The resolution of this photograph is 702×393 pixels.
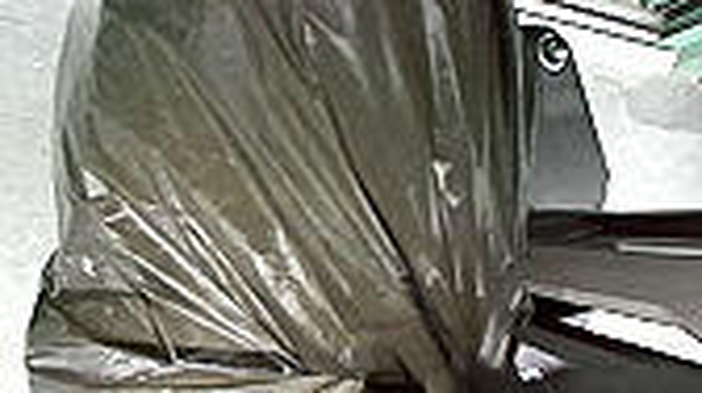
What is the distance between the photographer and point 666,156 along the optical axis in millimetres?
1054

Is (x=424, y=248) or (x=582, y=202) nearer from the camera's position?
(x=424, y=248)

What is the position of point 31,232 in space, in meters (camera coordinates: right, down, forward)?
(-0.475, 0.053, 0.562)

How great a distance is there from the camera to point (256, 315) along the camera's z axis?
144 mm

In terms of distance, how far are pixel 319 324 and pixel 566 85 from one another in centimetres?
59.7

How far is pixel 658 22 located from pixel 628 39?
0.384 ft

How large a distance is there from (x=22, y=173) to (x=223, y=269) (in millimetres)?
613

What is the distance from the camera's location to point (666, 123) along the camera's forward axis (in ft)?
3.48

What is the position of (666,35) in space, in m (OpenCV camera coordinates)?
(0.867, -0.443, 1.039)

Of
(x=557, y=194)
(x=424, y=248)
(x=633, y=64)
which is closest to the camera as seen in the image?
(x=424, y=248)

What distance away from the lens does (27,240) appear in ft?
1.84

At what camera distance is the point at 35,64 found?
0.58 meters

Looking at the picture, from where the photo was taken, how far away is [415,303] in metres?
0.14

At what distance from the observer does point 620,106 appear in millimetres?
1015

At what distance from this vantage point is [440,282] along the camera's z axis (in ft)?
0.45

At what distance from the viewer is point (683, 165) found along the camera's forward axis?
107.0cm

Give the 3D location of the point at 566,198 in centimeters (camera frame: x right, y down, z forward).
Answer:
(30.5, 0.3, 53.7)

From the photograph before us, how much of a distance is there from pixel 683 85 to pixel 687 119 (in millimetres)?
97

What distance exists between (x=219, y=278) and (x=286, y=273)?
27mm

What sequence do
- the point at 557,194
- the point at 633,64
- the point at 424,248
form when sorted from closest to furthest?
1. the point at 424,248
2. the point at 557,194
3. the point at 633,64

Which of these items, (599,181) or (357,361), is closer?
(357,361)

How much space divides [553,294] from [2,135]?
735 mm
